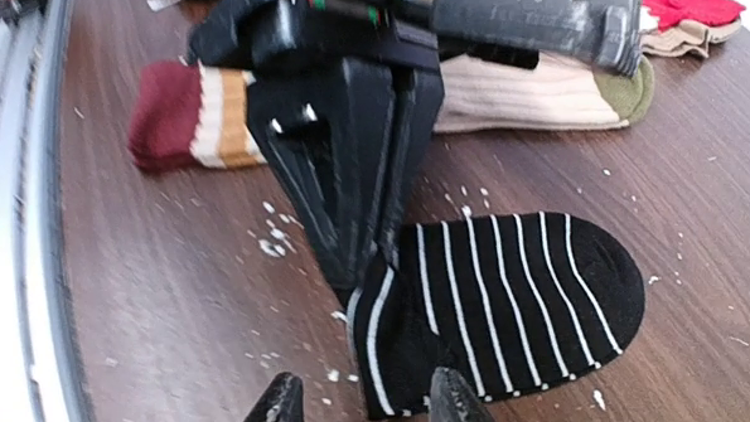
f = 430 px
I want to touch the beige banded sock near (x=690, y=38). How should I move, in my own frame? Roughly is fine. To land the fingertips on the beige banded sock near (x=690, y=38), translate the gripper 287 mm right, 73 mm up and 245 mm forward.
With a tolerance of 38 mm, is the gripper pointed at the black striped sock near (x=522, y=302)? No
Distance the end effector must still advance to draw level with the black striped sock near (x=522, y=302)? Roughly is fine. The black striped sock near (x=522, y=302) lies ahead of the gripper tips, along the gripper axis, by 62 mm.
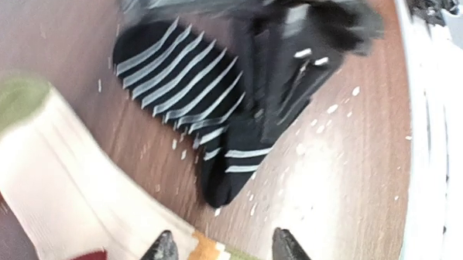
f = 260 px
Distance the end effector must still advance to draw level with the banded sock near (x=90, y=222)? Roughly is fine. The banded sock near (x=90, y=222) lies ahead of the gripper tips, along the gripper axis, by 32 mm.
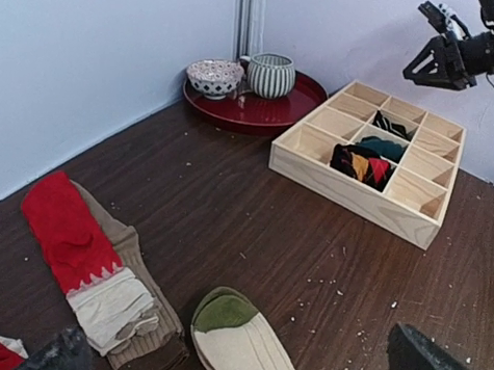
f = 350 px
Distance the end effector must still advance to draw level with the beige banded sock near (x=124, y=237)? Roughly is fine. The beige banded sock near (x=124, y=237) lies ahead of the gripper tips, along the gripper axis, by 257 mm.
